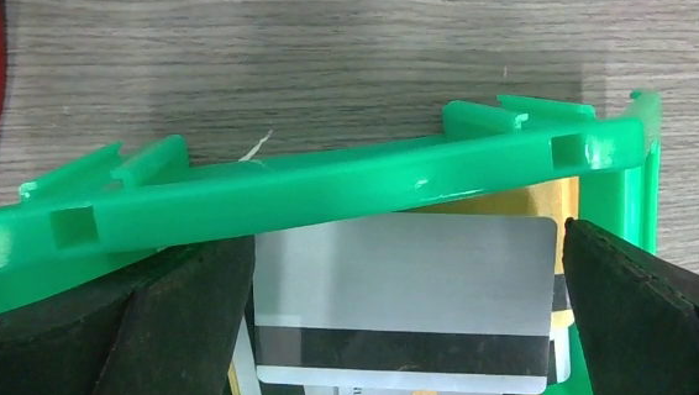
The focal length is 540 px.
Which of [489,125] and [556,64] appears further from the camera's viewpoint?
[556,64]

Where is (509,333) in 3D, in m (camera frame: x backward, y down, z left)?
(-0.142, 0.037, -0.043)

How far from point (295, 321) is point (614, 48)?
139mm

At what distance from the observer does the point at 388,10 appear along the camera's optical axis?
0.542ft

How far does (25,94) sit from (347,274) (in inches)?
4.17

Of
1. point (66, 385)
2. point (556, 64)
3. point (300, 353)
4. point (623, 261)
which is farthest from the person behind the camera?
point (556, 64)

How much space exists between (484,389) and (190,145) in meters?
0.11

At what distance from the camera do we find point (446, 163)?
9.7 cm

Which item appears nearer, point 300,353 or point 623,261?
point 623,261

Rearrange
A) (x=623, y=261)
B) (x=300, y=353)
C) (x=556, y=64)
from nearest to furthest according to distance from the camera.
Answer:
(x=623, y=261) → (x=300, y=353) → (x=556, y=64)

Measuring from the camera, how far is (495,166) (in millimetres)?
98

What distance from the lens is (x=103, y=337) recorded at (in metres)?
0.08

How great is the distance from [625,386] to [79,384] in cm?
9.5

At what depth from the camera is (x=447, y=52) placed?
17.0 cm

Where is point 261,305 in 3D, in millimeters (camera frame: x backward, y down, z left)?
(-151, 29, 23)

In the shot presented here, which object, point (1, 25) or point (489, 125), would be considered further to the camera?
point (1, 25)

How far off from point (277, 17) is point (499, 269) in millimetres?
99

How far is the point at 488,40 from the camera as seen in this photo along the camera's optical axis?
170 millimetres

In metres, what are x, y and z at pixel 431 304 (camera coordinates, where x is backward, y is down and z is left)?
(-0.143, 0.028, -0.022)

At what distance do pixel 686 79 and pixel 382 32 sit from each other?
0.11 metres

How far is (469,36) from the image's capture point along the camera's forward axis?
0.17 metres

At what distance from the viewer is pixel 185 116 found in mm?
167

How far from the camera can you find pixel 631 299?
0.322ft
